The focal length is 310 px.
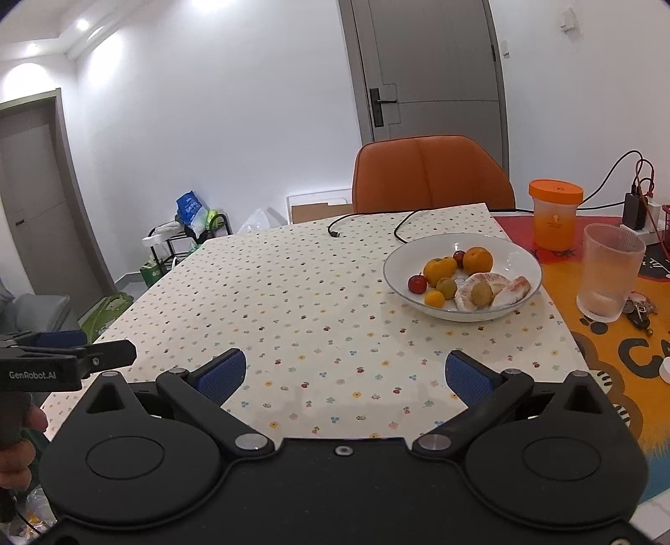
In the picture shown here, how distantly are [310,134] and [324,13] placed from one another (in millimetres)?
800

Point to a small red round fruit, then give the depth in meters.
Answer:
(417, 283), 0.387 meters

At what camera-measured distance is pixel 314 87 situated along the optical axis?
5.263ft

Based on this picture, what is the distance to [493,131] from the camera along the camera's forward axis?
1564mm

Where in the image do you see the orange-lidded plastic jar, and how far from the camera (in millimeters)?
(555, 213), 421 millimeters

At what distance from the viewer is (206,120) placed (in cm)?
176.3

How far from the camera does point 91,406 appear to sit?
0.059 meters

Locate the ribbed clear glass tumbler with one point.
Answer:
(609, 272)

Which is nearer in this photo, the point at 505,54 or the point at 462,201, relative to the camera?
the point at 462,201

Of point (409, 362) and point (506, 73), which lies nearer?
point (409, 362)

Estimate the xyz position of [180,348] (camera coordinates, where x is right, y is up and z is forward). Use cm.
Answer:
(-22.0, -9.6, 37.4)

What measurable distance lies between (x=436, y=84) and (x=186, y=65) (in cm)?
163.8

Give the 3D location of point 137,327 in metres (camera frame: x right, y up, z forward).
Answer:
(-0.343, -0.084, 0.435)

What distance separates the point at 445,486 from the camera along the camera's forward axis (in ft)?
0.142

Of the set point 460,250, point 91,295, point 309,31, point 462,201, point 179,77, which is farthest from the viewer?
point 91,295

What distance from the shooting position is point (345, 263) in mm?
514

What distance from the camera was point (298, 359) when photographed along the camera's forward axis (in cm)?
32.5

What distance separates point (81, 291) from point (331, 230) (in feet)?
8.850

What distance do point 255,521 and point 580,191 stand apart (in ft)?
1.851

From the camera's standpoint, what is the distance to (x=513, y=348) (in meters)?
0.286
